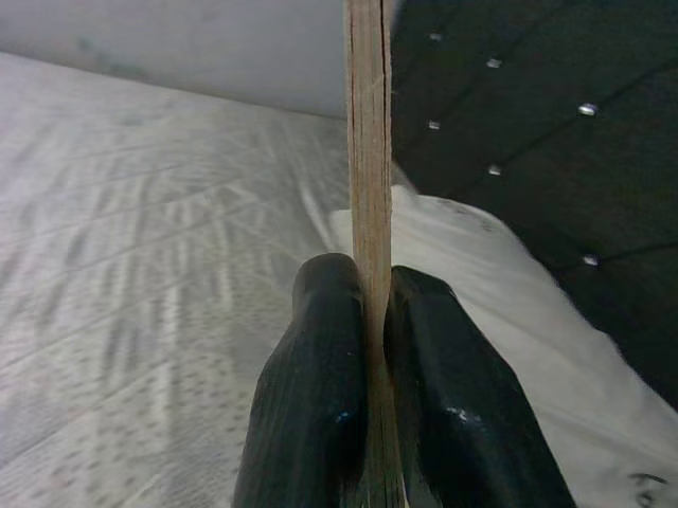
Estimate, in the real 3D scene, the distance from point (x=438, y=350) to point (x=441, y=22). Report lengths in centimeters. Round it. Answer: 117 centimeters.
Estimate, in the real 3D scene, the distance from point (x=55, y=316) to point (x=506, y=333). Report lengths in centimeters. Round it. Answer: 53 centimeters.
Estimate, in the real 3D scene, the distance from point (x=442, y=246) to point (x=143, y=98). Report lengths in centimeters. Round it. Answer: 90 centimeters.
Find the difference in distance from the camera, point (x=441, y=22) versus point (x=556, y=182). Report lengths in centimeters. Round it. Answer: 31 centimeters.
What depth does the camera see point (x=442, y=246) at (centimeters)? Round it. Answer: 61 centimeters.
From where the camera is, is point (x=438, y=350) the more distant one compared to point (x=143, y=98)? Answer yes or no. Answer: No.
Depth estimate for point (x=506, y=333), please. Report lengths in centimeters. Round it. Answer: 49 centimeters.
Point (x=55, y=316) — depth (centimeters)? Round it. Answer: 51 centimeters.
